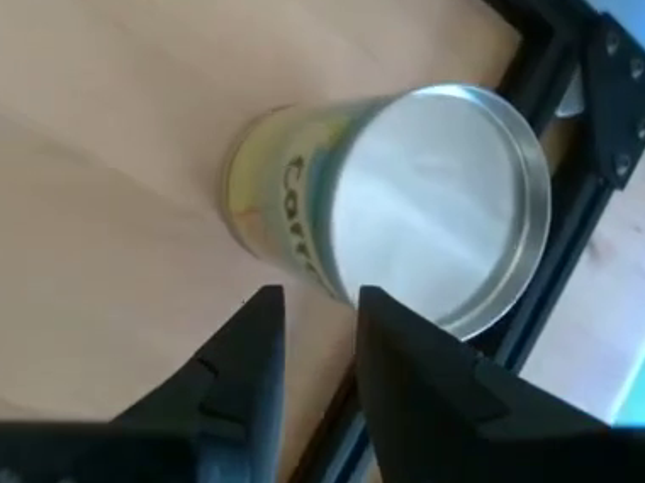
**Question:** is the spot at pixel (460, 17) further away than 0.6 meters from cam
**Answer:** no

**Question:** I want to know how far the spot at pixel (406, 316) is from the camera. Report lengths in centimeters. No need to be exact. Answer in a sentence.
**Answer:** The spot at pixel (406, 316) lies at roughly 10 centimeters from the camera.

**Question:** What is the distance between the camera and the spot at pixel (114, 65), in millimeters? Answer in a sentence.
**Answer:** The spot at pixel (114, 65) sits 196 millimeters from the camera.

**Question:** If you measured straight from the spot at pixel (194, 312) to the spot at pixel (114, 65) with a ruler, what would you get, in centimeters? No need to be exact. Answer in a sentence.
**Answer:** distance from the spot at pixel (194, 312) to the spot at pixel (114, 65) is roughly 10 centimeters

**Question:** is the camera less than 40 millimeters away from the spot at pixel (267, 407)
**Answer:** no

